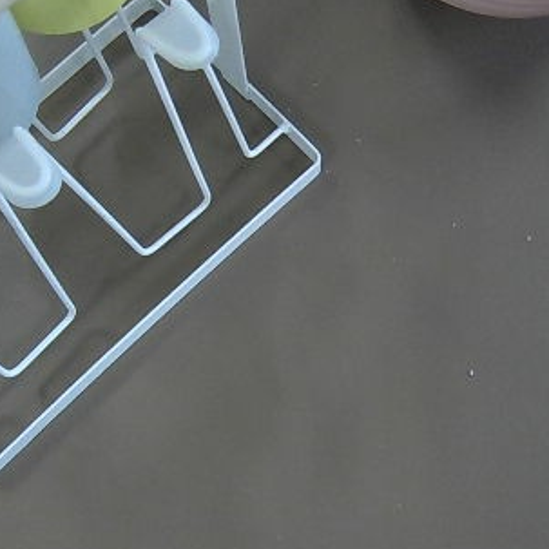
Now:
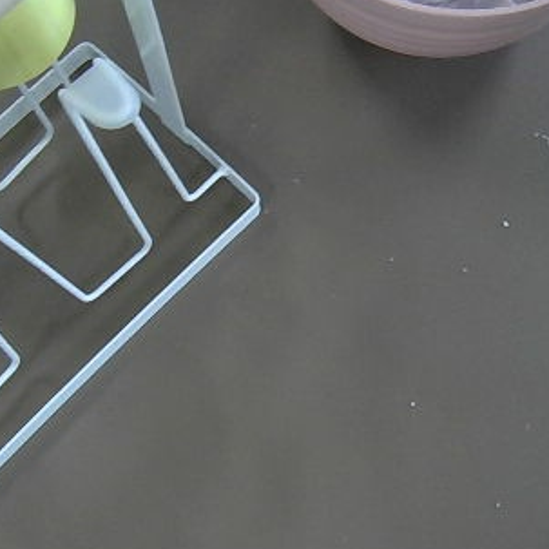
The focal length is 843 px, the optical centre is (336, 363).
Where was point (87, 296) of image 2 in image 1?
[145, 249]
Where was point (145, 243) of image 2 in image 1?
[205, 198]
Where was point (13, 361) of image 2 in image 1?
[70, 312]
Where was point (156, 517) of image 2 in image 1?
[206, 475]
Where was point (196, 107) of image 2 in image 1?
[258, 62]
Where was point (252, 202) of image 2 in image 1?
[313, 160]
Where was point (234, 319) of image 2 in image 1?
[291, 279]
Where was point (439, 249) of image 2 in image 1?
[502, 215]
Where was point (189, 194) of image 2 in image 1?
[250, 150]
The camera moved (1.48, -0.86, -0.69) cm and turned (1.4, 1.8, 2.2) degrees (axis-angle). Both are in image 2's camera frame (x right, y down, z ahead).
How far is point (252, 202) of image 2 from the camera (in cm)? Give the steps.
In image 1: (313, 160)
Lens distortion: small
Corrected for the turn = (313, 160) rotated by (-1.4, -1.8, -2.2) degrees = (279, 183)
Shift in x = 279 - 252 = 27 px
Pixels from centre = 279 - 336 = -57 px
Depth = (focal length * move right - pixels from centre * move ahead) / shift = (843 * 1.48 - (-57) * (-0.69)) / 27 = (1247.64 - 39.33) / 27 = 1208.31 / 27 = 44.8 cm
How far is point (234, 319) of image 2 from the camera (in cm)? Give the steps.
In image 1: (291, 279)
Lens distortion: small
Corrected for the turn = (291, 279) rotated by (-1.4, -1.8, -2.2) degrees = (262, 302)
Shift in x = 262 - 234 = 28 px
Pixels from centre = 262 - 336 = -74 px
Depth = (focal length * move right - pixels from centre * move ahead) / shift = (843 * 1.48 - (-74) * (-0.69)) / 28 = (1247.64 - 51.06) / 28 = 1196.58 / 28 = 42.7 cm
